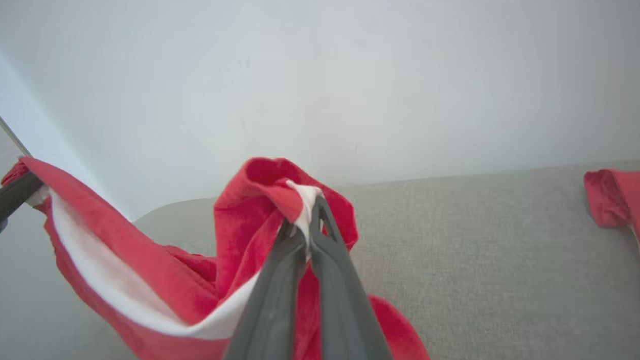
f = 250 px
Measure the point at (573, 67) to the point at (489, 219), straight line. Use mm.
328 mm

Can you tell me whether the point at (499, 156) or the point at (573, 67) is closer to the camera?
the point at (573, 67)

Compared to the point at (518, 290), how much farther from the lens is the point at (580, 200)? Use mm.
59 mm

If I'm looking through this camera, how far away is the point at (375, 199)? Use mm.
345 mm

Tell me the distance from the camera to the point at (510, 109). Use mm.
434 mm

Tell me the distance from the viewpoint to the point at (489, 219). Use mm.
264 mm

